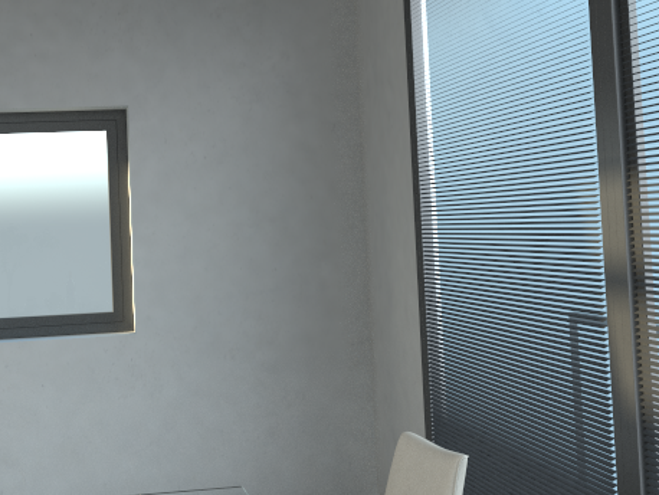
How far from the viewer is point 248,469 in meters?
6.26

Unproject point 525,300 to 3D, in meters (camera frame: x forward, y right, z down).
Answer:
(4.27, 0.65, 0.17)

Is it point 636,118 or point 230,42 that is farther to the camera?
point 230,42

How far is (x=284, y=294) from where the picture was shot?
6281 millimetres

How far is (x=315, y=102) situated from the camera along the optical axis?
6303 millimetres

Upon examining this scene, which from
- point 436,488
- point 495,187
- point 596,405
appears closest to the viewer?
point 436,488

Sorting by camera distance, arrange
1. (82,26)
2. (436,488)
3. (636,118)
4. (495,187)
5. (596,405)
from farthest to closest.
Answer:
(82,26) → (495,187) → (596,405) → (636,118) → (436,488)

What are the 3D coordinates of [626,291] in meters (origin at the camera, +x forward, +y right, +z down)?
(3.50, 0.80, 0.12)

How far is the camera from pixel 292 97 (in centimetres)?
628

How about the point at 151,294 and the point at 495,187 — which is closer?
the point at 495,187

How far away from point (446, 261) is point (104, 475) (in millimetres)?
2110

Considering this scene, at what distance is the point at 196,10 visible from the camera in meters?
6.17

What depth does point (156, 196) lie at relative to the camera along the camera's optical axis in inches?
242

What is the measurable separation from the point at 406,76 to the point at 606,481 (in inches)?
90.3

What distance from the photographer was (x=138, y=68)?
241 inches

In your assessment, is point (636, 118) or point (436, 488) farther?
point (636, 118)

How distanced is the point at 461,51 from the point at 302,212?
173cm

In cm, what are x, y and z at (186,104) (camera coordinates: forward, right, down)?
(617, -70, -70)

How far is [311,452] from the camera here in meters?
6.32

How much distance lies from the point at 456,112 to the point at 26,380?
2.50 m

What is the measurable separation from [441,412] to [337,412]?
46.6 inches

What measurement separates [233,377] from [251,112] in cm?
129

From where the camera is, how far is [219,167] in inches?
244
